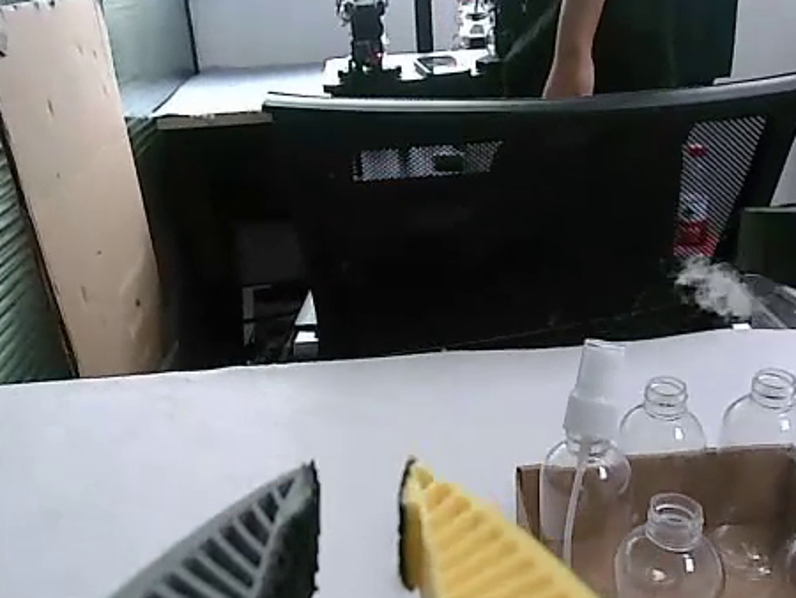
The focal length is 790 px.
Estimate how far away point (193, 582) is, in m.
0.096
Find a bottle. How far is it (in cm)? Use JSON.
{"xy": [669, 568], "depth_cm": 29.3}
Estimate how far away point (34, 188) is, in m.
1.172
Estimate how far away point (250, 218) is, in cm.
195.0
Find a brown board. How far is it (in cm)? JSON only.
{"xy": [41, 48], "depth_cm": 122.9}
